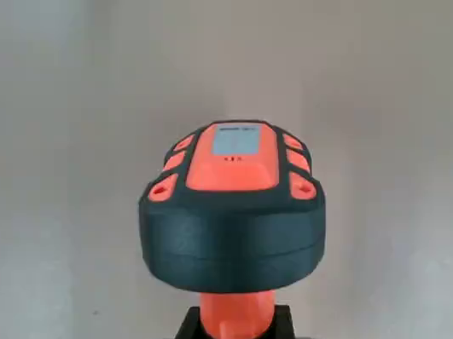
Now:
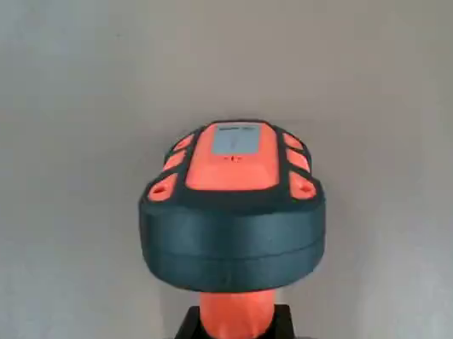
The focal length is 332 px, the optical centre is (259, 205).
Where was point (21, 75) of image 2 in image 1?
[91, 95]
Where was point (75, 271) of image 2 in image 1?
[132, 244]
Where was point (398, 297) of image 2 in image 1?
[375, 266]
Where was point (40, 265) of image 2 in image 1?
[106, 239]
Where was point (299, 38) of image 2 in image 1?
[303, 68]
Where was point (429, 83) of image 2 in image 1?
[403, 104]
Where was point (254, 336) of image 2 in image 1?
moved
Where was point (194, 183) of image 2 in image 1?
moved
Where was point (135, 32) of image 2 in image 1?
[177, 62]
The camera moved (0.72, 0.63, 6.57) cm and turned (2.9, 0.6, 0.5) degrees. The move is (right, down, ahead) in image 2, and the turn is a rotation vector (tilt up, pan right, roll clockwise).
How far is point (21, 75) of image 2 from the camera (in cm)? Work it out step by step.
Same point in image 1: (91, 95)
Lens distortion: small
Corrected for the turn = (91, 95) rotated by (-2.9, -0.6, -0.5) degrees = (88, 114)
Shift in x = 88 - 21 = 67 px
Pixels from centre = 88 - 259 = -171 px
Depth = (focal length * move right - pixels from centre * move ahead) / shift = (332 * 0.72 - (-171) * 6.57) / 67 = (239.04 - (-1123.47)) / 67 = 1362.51 / 67 = 20.3 cm
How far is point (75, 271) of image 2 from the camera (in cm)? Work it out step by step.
Same point in image 1: (132, 244)
Lens distortion: small
Corrected for the turn = (132, 244) rotated by (-2.9, -0.6, -0.5) degrees = (127, 262)
Shift in x = 127 - 75 = 52 px
Pixels from centre = 127 - 259 = -132 px
Depth = (focal length * move right - pixels from centre * move ahead) / shift = (332 * 0.72 - (-132) * 6.57) / 52 = (239.04 - (-867.24)) / 52 = 1106.28 / 52 = 21.3 cm
